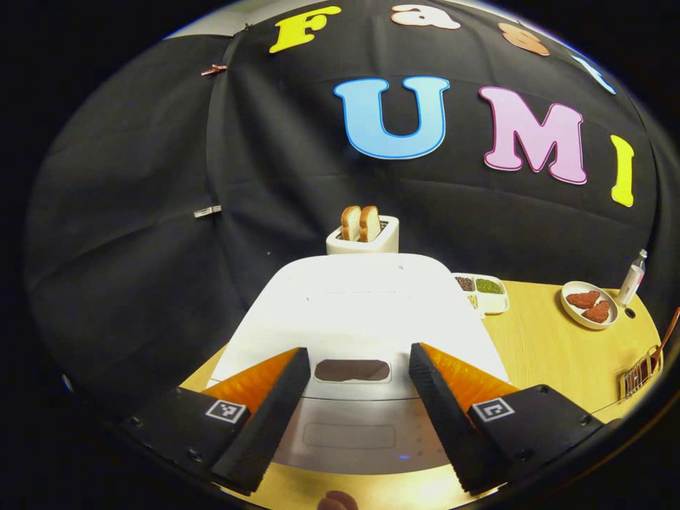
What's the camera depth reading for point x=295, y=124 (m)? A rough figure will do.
Close to 0.59 meters.
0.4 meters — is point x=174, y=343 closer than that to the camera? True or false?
False.
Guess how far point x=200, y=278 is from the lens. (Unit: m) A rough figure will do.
0.72 meters or so.
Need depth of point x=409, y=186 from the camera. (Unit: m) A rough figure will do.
Maybe 0.58 meters.
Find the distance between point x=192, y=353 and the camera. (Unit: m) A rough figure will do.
That's 0.68 meters.
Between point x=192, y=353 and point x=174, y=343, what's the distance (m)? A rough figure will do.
I'd say 0.10 meters.
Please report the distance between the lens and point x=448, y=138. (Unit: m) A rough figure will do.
Somewhere near 0.49 meters.
